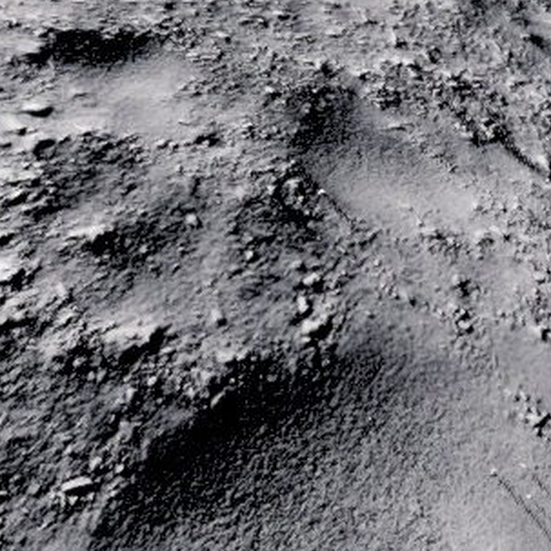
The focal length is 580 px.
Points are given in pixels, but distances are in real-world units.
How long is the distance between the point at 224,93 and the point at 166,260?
1158mm

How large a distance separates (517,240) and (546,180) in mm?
586

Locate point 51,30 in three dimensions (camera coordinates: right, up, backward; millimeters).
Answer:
(-1061, 1162, -2606)

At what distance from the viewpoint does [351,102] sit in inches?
124

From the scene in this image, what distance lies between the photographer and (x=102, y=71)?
2533 mm

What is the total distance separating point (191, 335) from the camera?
5.97 feet

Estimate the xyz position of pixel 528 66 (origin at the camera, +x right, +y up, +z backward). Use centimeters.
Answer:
(191, 161, -448)

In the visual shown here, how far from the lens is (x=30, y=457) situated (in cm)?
143

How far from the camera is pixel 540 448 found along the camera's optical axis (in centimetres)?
205

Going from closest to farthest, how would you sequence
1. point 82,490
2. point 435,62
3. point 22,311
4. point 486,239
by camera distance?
point 82,490 < point 22,311 < point 486,239 < point 435,62

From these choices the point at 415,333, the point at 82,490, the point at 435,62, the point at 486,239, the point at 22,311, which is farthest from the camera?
the point at 435,62

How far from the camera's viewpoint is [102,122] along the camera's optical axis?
230 centimetres

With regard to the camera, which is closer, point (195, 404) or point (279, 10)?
point (195, 404)

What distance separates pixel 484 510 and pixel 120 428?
1097mm

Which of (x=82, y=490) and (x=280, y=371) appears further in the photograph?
(x=280, y=371)

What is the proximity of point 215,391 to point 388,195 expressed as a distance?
1371 millimetres

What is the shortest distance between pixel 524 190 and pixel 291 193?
4.73 ft

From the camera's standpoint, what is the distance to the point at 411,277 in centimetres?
237

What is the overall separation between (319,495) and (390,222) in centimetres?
128

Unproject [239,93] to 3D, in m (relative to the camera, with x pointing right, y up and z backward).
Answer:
(-0.19, 0.90, -2.81)

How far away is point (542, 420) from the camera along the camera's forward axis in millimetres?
2134

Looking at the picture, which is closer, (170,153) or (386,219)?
(170,153)

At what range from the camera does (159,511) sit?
1466 millimetres
